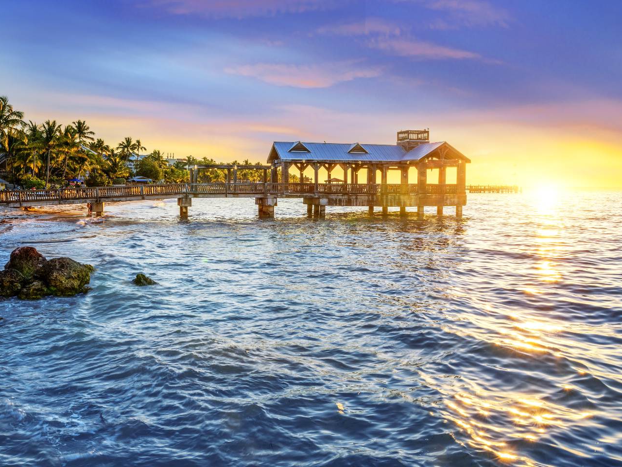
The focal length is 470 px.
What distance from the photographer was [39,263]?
15600mm

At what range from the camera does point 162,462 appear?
19.0ft

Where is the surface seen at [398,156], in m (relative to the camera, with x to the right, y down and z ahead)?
(8.81, -7.78, 47.23)

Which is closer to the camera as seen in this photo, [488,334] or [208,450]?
[208,450]

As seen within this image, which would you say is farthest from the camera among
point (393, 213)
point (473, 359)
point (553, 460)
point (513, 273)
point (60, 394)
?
point (393, 213)

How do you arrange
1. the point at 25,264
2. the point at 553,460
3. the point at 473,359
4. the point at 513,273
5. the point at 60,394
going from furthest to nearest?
1. the point at 513,273
2. the point at 25,264
3. the point at 473,359
4. the point at 60,394
5. the point at 553,460

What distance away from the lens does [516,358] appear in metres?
9.21

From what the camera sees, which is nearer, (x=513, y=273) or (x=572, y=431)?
(x=572, y=431)

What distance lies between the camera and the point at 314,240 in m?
29.8

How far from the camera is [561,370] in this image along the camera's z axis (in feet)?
28.3

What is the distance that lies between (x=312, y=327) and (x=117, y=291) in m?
7.15

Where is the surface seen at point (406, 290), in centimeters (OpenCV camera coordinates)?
(316, 189, 1557)

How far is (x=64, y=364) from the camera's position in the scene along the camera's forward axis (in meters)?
8.84

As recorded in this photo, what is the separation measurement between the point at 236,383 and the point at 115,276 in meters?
10.8

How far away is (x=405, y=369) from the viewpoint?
8.71 meters

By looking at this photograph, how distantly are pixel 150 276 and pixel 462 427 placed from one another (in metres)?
14.0

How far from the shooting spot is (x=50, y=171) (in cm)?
7202

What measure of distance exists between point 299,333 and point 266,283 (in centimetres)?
586

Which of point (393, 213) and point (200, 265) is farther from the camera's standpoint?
point (393, 213)

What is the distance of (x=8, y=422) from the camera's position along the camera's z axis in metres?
6.66

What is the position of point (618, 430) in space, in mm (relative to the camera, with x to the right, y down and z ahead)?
(4282, 2745, 6516)

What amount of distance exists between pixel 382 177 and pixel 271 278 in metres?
32.3

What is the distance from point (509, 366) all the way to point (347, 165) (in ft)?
123
